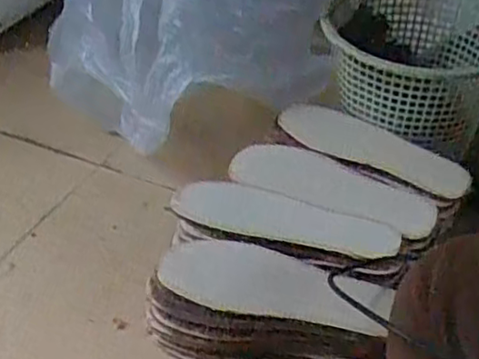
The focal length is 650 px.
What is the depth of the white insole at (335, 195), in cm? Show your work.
Edges: (236, 154), (436, 222)
True span ≈ 23.8 cm
Apparent span = √((436 - 236)² + (222 - 154)²) = 211 px
Distance = focal length · true span / apparent span = 650 · 23.8 / 211 = 73.3 cm
